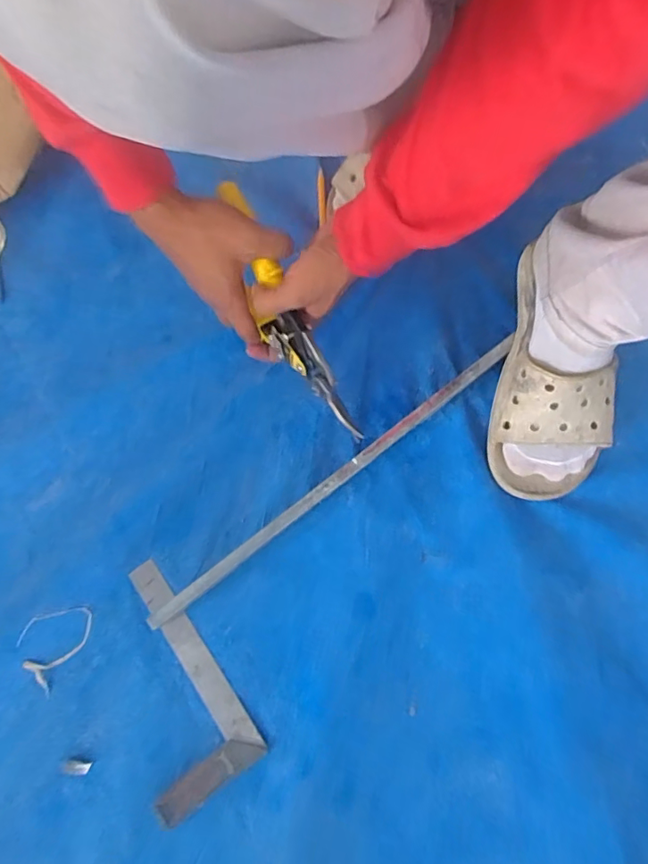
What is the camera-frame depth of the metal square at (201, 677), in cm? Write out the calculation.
Edges: (149, 559), (178, 824)
Actual size across the line of sight ≈ 24.3 cm
Size in the image = √((178 - 149)² + (824 - 559)²) = 267 px
Focal length ≈ 520 px
Distance = focal length · actual size / size in the image = 520 · 24.3 / 267 = 47.3 cm
